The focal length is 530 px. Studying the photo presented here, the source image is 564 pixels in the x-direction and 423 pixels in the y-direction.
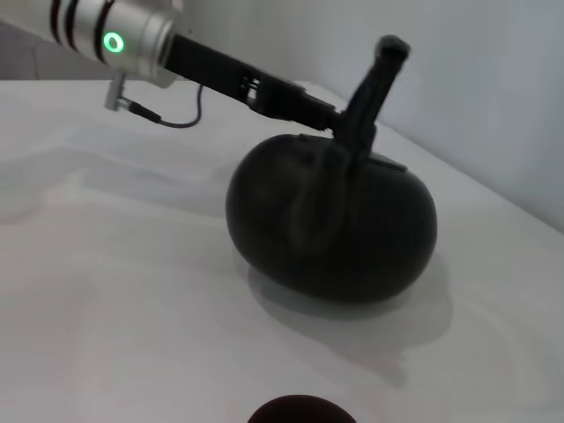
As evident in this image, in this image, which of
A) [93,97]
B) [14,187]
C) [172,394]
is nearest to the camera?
[172,394]

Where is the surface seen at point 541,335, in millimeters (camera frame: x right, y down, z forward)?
(159, 77, 338)

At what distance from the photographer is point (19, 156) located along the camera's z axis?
51.4 cm

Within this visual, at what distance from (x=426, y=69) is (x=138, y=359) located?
48.3 centimetres

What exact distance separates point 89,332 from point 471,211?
34.5 centimetres

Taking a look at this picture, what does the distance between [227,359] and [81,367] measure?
7.6 cm

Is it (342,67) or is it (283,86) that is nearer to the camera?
(283,86)

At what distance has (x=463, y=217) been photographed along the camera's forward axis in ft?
1.571

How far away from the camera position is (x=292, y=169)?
304 millimetres

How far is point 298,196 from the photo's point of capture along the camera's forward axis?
0.966 feet

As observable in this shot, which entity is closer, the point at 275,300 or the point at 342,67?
the point at 275,300

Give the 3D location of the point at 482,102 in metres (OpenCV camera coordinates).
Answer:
(0.201, -0.114, 0.556)

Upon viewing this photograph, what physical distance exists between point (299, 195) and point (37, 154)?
1.109 feet

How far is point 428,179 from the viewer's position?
1.803 ft

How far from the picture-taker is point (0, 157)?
1.667 feet

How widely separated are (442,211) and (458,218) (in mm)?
16

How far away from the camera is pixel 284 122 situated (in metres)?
0.674

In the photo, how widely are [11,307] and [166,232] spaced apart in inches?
4.83

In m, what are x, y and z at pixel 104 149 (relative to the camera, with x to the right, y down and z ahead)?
(-0.187, -0.065, 0.547)

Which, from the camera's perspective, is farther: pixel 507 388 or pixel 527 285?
pixel 527 285

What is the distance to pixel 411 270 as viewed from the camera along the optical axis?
31.7cm

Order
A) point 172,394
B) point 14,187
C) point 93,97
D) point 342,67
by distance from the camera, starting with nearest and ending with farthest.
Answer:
1. point 172,394
2. point 14,187
3. point 93,97
4. point 342,67

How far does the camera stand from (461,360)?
1.017ft
